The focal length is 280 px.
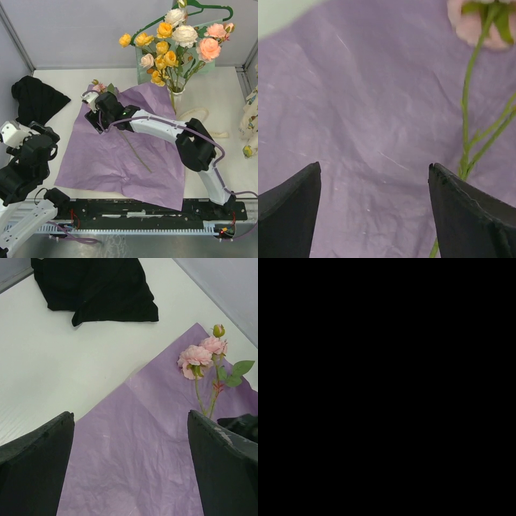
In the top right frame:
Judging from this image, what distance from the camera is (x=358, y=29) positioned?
0.805 feet

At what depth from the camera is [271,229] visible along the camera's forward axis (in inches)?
3.04

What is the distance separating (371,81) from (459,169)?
11.0cm

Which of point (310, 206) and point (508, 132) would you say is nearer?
point (310, 206)

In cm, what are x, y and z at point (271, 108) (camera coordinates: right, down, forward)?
(-10.2, -1.8, 23.9)

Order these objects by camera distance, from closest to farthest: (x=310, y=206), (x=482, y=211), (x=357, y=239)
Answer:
(x=482, y=211), (x=310, y=206), (x=357, y=239)

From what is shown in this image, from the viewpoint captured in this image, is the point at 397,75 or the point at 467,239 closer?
the point at 467,239

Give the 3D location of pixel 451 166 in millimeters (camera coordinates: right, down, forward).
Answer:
(57, 34, 246)

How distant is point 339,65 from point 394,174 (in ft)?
0.353

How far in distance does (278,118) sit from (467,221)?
0.199 metres

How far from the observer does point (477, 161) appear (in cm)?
24.7

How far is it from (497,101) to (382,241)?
0.161m

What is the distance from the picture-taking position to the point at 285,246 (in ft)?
0.289

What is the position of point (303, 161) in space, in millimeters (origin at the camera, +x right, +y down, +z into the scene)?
(-74, 29, 239)

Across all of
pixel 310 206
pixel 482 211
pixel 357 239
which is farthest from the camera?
pixel 357 239

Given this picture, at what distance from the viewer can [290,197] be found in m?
0.094

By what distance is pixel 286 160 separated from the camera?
23.8 cm

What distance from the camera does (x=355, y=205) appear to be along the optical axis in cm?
23.9

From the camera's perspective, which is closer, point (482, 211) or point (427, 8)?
point (482, 211)

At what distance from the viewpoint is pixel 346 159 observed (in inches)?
9.48

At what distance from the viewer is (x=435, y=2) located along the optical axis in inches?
9.88

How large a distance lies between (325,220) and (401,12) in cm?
19.6

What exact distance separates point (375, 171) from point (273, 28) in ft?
0.511
